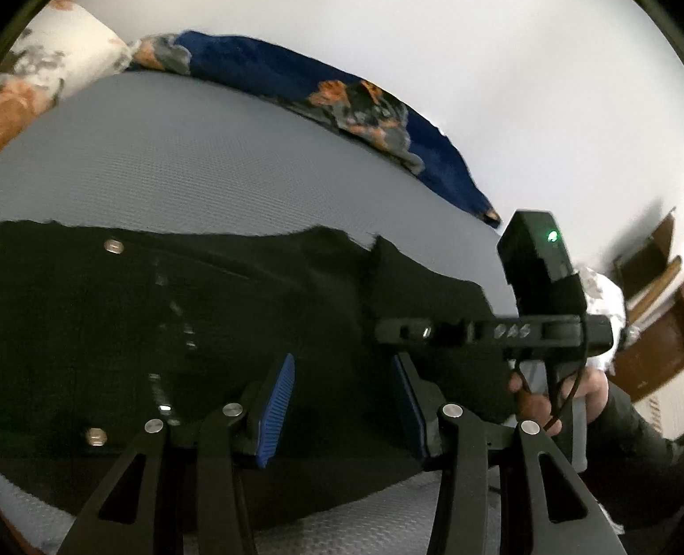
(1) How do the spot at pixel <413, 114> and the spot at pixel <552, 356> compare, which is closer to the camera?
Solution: spot at pixel <552, 356>
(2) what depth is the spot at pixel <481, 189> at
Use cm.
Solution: 71.9
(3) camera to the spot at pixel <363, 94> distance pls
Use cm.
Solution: 45.2
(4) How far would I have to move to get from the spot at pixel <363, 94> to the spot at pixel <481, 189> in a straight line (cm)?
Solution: 47.1
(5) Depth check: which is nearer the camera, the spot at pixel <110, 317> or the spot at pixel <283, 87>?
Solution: spot at pixel <110, 317>
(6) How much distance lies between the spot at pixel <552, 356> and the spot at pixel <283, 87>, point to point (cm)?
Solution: 55.1
